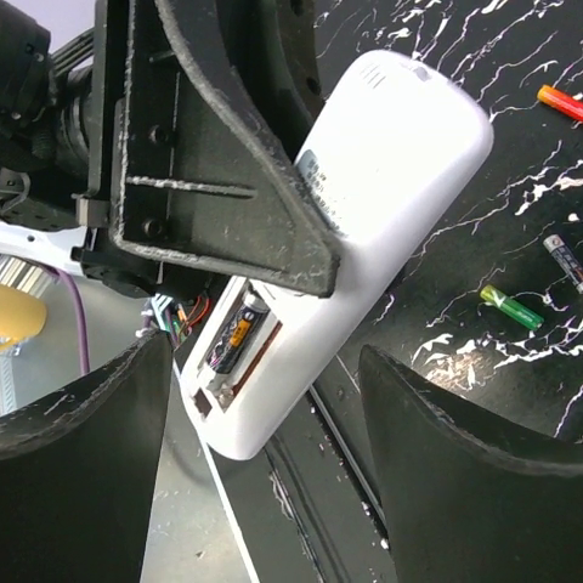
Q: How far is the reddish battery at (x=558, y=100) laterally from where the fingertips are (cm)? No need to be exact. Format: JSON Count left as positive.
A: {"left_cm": -21}
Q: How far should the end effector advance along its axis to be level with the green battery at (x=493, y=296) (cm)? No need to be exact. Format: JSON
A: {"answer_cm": 13}
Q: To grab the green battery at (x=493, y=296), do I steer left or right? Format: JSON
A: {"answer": "right"}
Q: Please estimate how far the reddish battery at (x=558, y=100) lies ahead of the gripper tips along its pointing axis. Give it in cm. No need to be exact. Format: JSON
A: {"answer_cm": 24}
